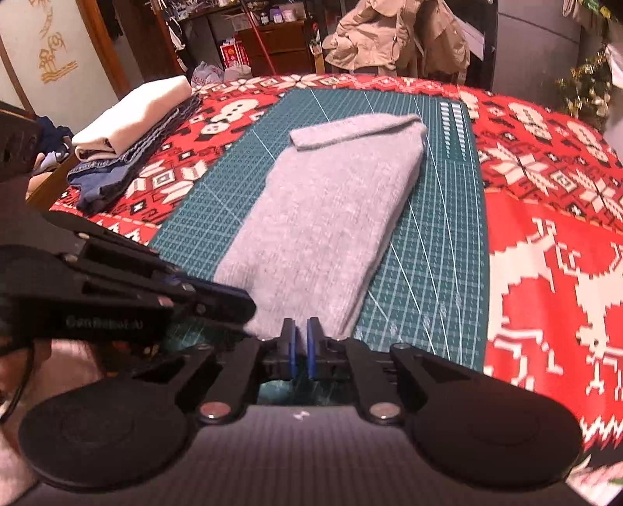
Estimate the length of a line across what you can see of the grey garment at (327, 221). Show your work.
Real size ≈ 10.6 cm
Endpoints: (261, 193), (386, 247)
Size in the image = √((386 − 261)² + (247 − 193)²) = 136 px
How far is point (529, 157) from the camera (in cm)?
25.7
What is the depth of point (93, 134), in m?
0.344
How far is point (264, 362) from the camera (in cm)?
9.1
